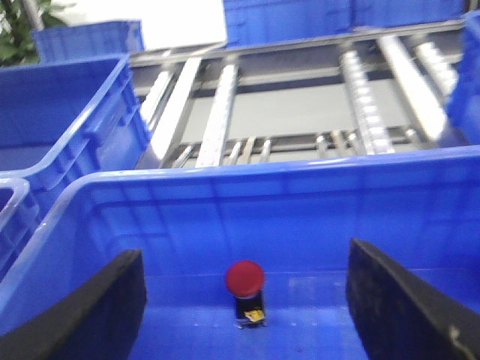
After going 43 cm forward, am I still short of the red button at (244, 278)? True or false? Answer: False
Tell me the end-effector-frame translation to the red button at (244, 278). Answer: Right: 0.4 cm, then down: 14.2 cm, then forward: 18.7 cm
